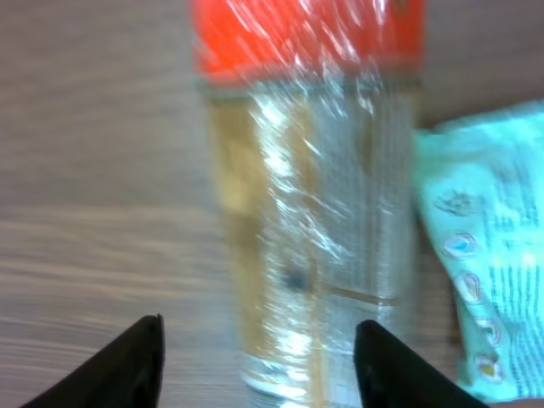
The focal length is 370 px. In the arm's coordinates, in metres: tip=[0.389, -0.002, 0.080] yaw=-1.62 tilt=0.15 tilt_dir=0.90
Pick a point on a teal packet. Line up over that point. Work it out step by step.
Teal packet: pixel (521, 173)
Where the gripper would land: (277, 247)
Error right in the image ≈ 0.089 m
Error up in the image ≈ 0.030 m
Image right, in the arm's axes = (cos(yaw), sin(yaw)) = (cos(-1.62), sin(-1.62)) = (-0.049, -0.999)
Image up, in the arm's axes = (-sin(yaw), cos(yaw)) = (0.999, -0.049)
Move = error right × image right + error up × image up = 0.089 × (-0.049, -0.999) + 0.030 × (0.999, -0.049) = (0.026, -0.090) m
Target = tip + move = (0.389, -0.002) + (0.026, -0.090) = (0.415, -0.092) m
Distance to move = √(0.026² + (-0.090)²) = 0.094 m
Lined up before moving (within 0.02 m)? 0.094 ≥ 0.02, so no
